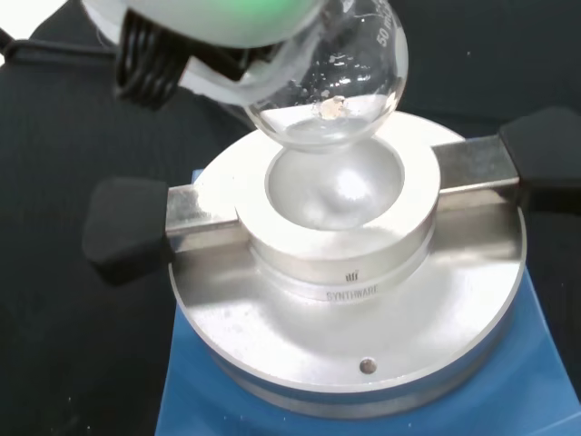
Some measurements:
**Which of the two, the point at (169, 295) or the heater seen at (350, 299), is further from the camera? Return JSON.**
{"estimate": "point at (169, 295)"}

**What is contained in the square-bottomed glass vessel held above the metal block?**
The glass vessel is not square-bottomed; it has a rounded bottom and contains a small amount of pale material.

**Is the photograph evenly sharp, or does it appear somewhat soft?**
The photograph appears somewhat soft, with limited fine detail.

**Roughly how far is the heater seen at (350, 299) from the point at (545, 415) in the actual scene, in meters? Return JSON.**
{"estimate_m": 0.081}

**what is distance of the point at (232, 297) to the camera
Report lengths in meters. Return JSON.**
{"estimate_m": 0.212}

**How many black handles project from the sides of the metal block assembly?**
Two handles.

